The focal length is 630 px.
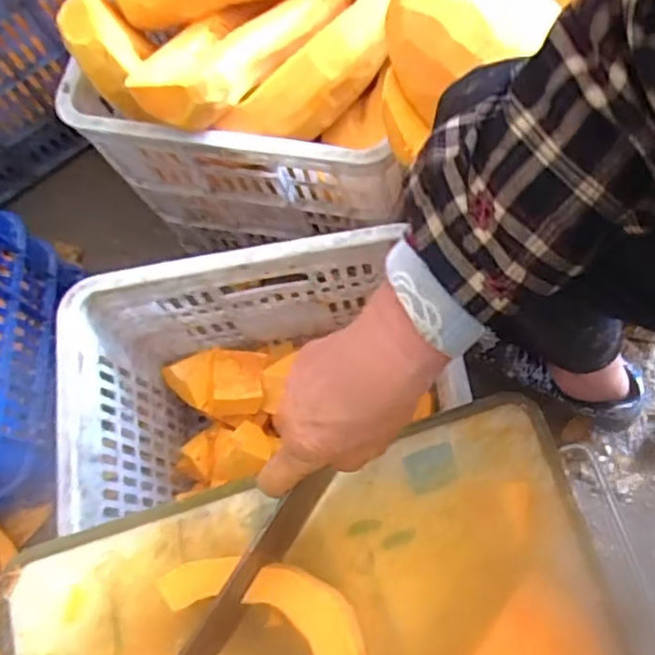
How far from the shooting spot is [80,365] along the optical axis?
0.641 metres

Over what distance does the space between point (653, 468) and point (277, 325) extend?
0.495 meters

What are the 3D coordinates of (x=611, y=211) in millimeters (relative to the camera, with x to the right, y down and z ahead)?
(152, -62, 318)

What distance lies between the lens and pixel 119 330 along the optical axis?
2.334 ft

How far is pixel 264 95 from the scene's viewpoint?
652 mm

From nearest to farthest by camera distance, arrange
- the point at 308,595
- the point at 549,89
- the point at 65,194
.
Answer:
1. the point at 549,89
2. the point at 308,595
3. the point at 65,194

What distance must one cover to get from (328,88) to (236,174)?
0.142 meters

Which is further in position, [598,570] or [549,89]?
[598,570]

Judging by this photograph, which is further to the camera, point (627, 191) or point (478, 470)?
point (478, 470)

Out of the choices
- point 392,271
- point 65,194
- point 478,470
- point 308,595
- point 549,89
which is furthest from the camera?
point 65,194

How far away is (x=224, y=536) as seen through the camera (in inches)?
20.39

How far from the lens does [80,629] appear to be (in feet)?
1.684

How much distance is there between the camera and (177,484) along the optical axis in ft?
2.525

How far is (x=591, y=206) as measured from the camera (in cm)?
31.3

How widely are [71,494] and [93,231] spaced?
2.081ft

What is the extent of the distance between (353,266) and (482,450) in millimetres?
246

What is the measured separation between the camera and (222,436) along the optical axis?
0.777 meters

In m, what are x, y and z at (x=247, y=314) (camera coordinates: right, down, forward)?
(-0.084, -0.013, 0.736)

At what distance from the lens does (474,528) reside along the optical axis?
1.566 feet

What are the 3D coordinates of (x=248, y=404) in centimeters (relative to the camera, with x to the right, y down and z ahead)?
(-8.5, 9.0, 74.7)

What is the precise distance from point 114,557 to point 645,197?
0.471m

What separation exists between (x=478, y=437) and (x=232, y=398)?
0.326m

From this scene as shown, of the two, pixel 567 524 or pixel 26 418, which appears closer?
pixel 567 524
